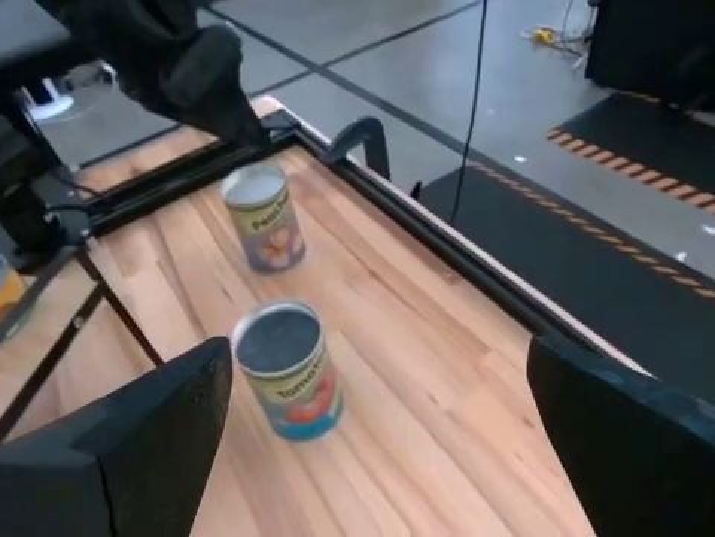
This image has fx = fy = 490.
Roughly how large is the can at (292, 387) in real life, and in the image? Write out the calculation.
True span ≈ 11.3 cm
Opposite edges: (267, 305), (308, 439)
Apparent span = √((308 - 267)² + (439 - 305)²) = 140 px
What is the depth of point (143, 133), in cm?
267.9
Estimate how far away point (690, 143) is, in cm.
187.2
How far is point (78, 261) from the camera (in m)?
0.324
